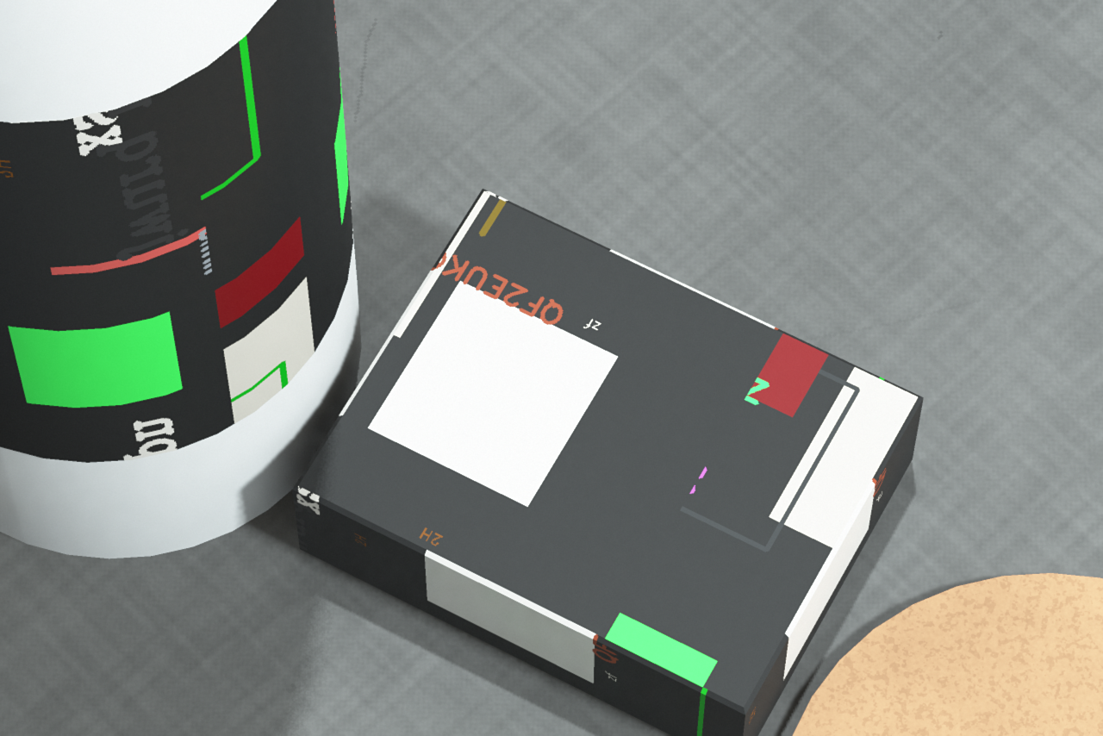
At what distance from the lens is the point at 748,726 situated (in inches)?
28.32

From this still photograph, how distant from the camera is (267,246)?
67.8 centimetres

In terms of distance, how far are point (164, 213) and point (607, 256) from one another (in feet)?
0.410

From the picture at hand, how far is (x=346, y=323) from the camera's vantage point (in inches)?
29.24

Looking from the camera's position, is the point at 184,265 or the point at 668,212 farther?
the point at 668,212

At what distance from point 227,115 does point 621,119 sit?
0.564 feet

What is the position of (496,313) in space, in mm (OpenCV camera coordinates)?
(-10, -10, 745)

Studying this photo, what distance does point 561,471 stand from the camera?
2.396 feet

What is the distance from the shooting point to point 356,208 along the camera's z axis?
785mm

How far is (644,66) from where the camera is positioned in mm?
800

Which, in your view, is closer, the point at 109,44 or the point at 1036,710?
the point at 109,44

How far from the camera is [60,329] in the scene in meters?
0.672

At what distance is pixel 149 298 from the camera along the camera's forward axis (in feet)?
2.192

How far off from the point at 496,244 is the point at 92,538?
90mm

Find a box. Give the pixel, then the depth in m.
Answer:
[607, 473], 0.730 m

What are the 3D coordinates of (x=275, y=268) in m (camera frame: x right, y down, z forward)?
(-0.046, -0.016, 0.686)

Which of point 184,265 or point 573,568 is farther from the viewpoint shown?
point 573,568

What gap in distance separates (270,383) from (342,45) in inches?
4.21
